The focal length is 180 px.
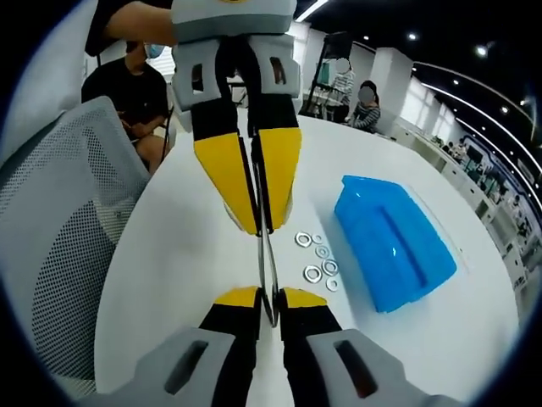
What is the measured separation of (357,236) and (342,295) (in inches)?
2.70

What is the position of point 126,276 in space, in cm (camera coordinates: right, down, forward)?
(-13.6, 6.5, 11.6)

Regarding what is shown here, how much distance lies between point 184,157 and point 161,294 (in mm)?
238

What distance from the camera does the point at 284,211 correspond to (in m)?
0.079

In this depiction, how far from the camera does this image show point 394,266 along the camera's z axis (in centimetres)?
12.2

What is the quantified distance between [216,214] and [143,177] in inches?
5.63

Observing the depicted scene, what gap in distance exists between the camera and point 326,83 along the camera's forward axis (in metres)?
1.413

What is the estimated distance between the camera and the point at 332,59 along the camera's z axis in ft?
4.200

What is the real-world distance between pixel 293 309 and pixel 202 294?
0.284 ft

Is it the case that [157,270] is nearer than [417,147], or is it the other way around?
[157,270]

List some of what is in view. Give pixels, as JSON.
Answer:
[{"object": "tweezers", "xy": [267, 254]}]

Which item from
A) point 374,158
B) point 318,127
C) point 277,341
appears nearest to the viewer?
point 277,341

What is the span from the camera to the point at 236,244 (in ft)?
0.565

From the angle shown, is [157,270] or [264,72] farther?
[157,270]

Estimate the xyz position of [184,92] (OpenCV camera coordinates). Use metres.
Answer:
(-0.045, -0.059, 0.070)

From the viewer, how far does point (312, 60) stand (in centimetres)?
300.8

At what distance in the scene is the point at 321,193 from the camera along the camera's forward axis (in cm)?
26.1

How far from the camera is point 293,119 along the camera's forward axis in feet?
0.259
